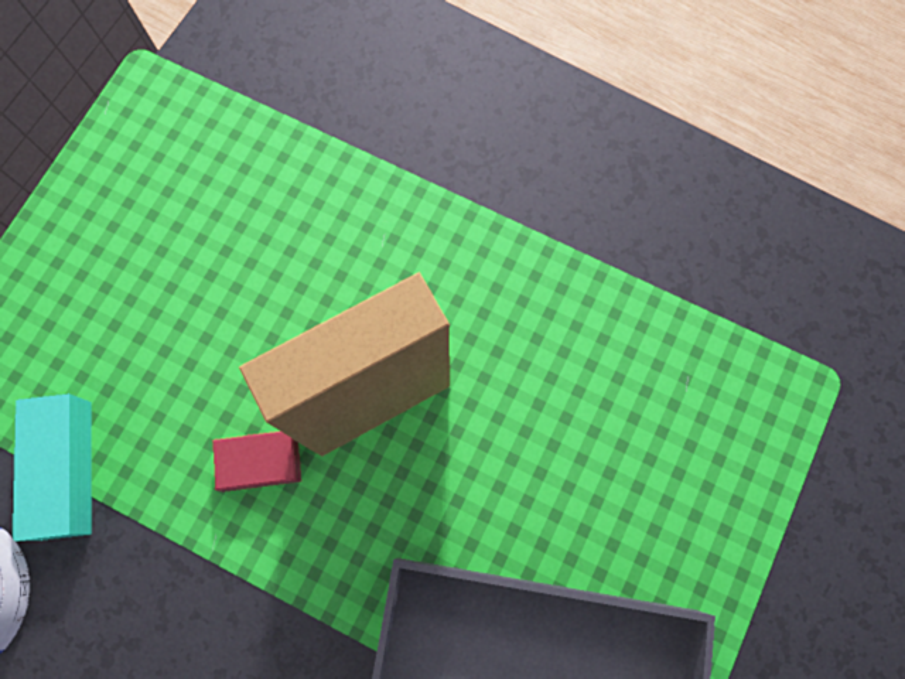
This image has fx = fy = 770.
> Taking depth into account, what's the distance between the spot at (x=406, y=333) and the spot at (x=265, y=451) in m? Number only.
0.15
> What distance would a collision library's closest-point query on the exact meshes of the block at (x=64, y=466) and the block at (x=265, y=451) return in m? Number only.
0.07
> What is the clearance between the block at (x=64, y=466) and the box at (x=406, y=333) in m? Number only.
0.12
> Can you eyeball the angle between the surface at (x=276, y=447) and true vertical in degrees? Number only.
90
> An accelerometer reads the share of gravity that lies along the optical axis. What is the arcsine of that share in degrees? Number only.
76
